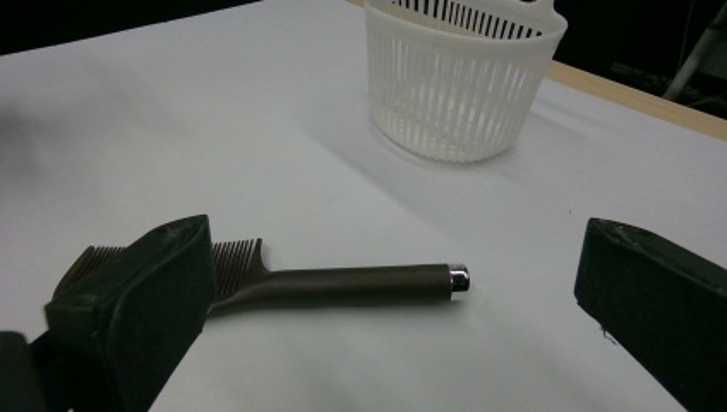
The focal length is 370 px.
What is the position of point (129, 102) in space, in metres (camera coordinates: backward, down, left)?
(-0.345, -0.096, 0.217)

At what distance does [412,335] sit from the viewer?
0.183 metres

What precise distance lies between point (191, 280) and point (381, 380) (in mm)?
126

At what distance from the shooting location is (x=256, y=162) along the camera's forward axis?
0.282 meters

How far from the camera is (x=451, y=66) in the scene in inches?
8.68

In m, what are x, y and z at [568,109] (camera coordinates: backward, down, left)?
(-0.334, -0.087, -0.185)

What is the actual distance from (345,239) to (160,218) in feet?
0.398

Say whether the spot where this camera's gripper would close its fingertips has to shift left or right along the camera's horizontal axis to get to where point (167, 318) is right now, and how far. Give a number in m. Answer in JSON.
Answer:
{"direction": "left", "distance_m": 0.042}

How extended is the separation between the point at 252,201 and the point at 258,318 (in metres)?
0.088

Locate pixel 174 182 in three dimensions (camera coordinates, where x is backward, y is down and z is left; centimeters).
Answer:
(-26.5, -1.6, 13.5)

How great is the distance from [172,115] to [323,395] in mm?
277

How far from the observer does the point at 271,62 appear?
0.405 metres

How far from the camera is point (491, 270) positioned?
21.1 cm

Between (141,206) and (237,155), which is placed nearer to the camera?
(141,206)

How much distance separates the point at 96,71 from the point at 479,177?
402 mm

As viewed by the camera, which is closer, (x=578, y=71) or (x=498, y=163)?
(x=498, y=163)

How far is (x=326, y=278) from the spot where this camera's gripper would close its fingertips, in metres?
0.084

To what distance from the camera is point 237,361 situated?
0.174m

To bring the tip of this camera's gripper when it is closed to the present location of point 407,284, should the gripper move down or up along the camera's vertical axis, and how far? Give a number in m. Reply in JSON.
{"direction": "down", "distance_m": 0.032}

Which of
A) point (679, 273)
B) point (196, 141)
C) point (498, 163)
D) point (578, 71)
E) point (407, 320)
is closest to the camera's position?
point (679, 273)

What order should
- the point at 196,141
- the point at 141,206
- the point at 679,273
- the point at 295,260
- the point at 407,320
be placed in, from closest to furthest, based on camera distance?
the point at 679,273 < the point at 407,320 < the point at 295,260 < the point at 141,206 < the point at 196,141

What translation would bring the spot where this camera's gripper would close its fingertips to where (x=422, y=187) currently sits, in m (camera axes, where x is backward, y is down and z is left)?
(-0.148, -0.019, -0.033)

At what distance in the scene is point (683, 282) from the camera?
0.067 m

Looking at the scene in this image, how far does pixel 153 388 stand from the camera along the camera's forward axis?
60mm

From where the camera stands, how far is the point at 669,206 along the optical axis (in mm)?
246

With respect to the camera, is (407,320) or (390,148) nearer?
(407,320)

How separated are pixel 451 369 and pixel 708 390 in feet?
0.385
